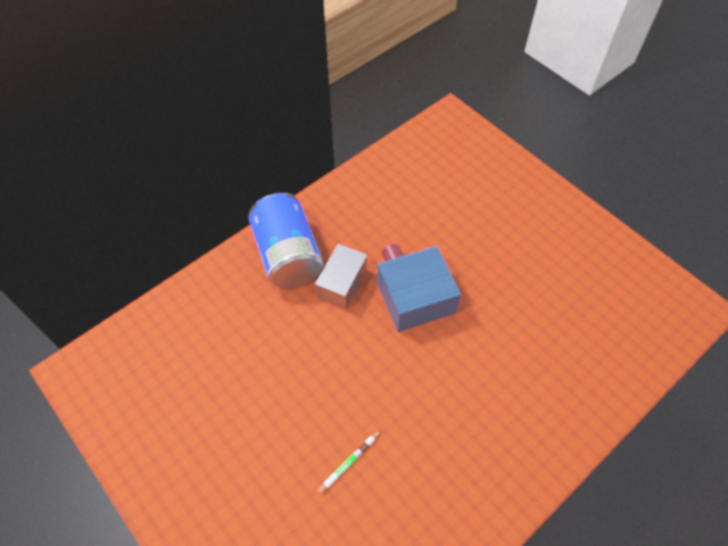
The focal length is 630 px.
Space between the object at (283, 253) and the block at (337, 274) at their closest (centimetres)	0.5 cm
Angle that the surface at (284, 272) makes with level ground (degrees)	90 degrees
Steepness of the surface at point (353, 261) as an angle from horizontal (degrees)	0 degrees
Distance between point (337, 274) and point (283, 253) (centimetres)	7.5 cm
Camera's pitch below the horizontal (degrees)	59 degrees
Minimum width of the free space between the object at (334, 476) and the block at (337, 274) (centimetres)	16.8 cm
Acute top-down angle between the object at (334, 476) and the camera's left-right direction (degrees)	45 degrees
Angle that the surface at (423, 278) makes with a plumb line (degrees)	90 degrees
